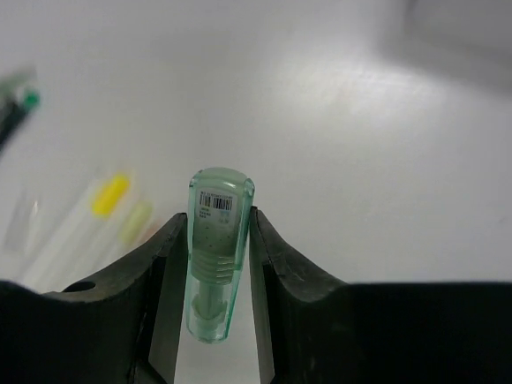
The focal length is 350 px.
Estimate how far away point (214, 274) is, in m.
0.15
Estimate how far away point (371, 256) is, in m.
0.23
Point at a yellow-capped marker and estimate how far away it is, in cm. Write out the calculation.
Position in the image: (112, 192)
Edges: (96, 215), (124, 175)
Span in pixels = √((124 − 96)² + (215 − 175)²) = 49 px
Physical span ≈ 3.6 cm
Distance = focal length × physical span / span in pixels = 350 × 3.6 / 49 = 25.7 cm
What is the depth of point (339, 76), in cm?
23.2
